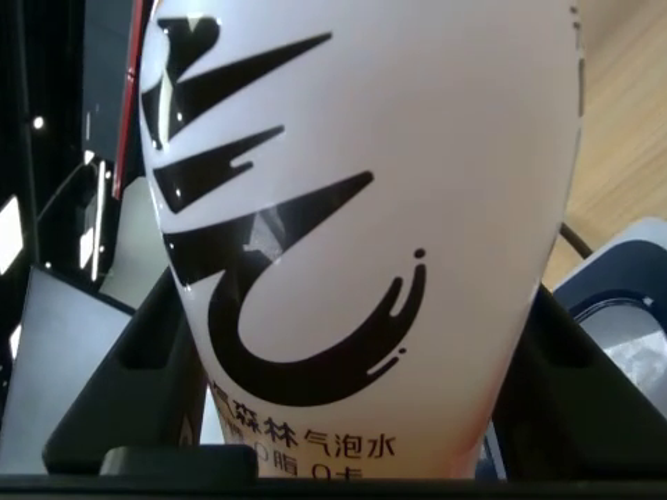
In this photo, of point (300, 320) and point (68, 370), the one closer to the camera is point (300, 320).
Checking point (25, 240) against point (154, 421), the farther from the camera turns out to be point (25, 240).
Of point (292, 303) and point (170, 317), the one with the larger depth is point (170, 317).
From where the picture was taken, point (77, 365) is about 0.61 m away.
